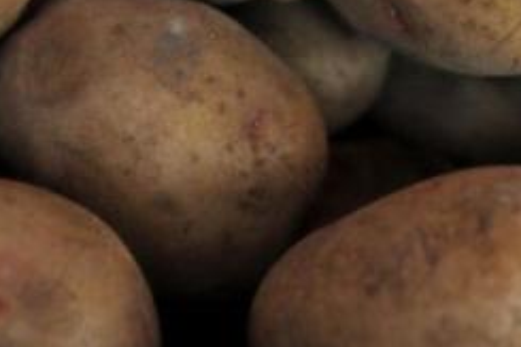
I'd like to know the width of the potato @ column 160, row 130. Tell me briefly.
The width across the potato @ column 160, row 130 works out to 5.8cm.
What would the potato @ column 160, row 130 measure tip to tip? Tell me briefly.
In real life, the potato @ column 160, row 130 is about 8.5cm long.
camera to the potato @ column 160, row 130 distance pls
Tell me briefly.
Looking through the camera, the potato @ column 160, row 130 is about 59.3cm away.
